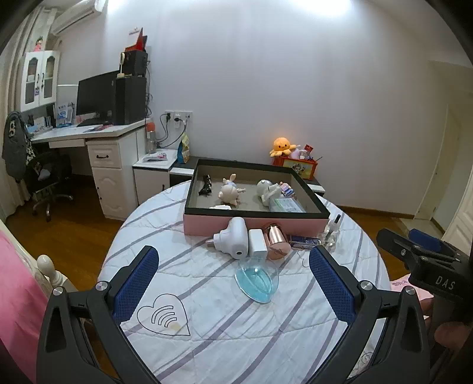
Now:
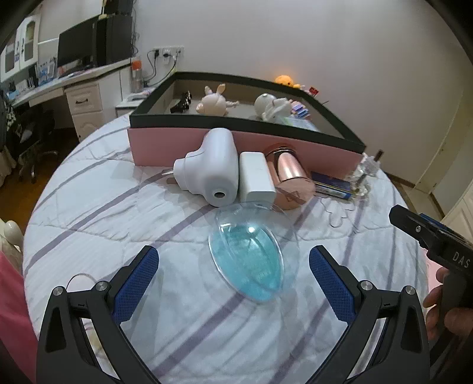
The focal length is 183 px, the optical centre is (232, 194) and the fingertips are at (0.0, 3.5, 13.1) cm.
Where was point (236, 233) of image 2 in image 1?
[248, 271]
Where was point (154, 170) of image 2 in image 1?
[198, 238]
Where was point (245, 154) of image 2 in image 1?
[251, 230]
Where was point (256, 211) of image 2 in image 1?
[258, 260]
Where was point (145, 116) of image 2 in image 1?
[194, 208]
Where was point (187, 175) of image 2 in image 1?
[221, 243]
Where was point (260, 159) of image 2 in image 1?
[260, 233]
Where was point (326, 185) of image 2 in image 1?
[301, 243]
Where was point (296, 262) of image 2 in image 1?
[280, 285]
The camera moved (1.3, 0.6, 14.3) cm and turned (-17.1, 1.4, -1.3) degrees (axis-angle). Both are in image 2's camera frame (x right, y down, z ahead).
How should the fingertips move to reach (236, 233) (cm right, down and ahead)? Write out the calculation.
In image 1: (248, 271)
Lens distortion: too large to triangulate
Depth by eye ≈ 14.1 cm
Right of the camera = (x - centre x) × depth / focal length = (236 - 232) × 14.1 / 183 = 0.3 cm
Down from the camera = (y - centre y) × depth / focal length = (233 - 194) × 14.1 / 183 = 3.0 cm
From the fingertips = (right, down, depth) - fingertips = (0.3, 3.0, 14.1) - (0.0, 3.5, 13.1) = (0.3, -0.5, 1.0) cm
Between the fingers? maybe
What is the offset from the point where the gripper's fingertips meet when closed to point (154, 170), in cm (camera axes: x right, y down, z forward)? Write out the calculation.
In image 1: (198, 238)
Lens distortion: too large to triangulate
Depth by eye ≈ 17.6 cm
Right of the camera ≈ -8.0 cm
Down from the camera ≈ -2.5 cm
From the fingertips = (right, down, depth) - fingertips = (-8.0, -2.5, 17.6) - (0.0, 3.5, 13.1) = (-8.0, -6.0, 4.5) cm
Between the fingers? no
